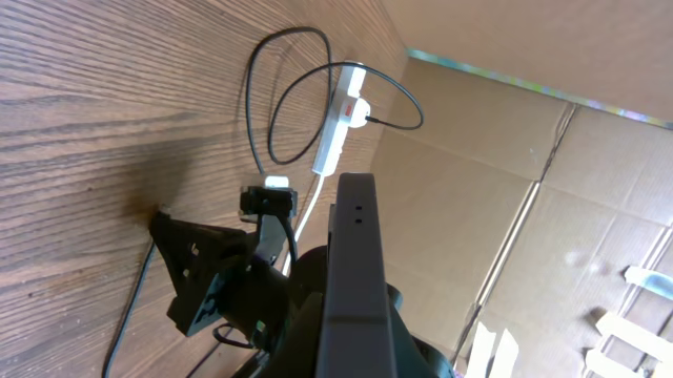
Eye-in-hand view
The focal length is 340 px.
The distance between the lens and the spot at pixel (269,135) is 44.8 cm.
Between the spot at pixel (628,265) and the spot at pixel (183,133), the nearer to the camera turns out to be the spot at pixel (183,133).
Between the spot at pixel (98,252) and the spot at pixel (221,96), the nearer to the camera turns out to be the spot at pixel (98,252).
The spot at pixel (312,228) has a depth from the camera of 76.1 cm.
